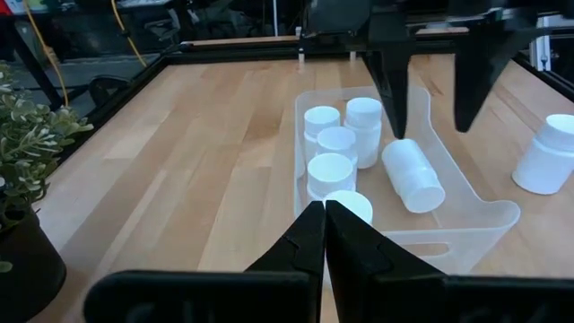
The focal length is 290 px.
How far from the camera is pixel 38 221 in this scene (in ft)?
0.73

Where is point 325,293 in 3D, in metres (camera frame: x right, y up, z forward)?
(0.028, -0.101, 0.226)

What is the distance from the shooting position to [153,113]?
48.5 centimetres

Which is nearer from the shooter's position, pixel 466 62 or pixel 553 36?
pixel 466 62

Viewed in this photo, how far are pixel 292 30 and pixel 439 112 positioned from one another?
0.66 meters

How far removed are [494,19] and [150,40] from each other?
3269 millimetres

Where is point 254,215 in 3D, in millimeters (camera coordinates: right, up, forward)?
(-36, -52, 294)

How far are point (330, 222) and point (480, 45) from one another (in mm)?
204

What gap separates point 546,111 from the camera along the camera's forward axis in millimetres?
406

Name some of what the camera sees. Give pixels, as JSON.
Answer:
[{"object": "clear basket", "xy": [466, 225]}]

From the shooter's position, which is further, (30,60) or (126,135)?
(30,60)

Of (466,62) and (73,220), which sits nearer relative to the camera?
(466,62)

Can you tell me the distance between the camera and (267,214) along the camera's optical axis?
0.965ft

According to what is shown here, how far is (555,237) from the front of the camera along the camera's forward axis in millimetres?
252

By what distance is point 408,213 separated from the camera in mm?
284

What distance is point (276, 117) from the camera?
446 mm

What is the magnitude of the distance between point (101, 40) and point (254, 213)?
367.5cm

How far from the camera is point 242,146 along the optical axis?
390 millimetres
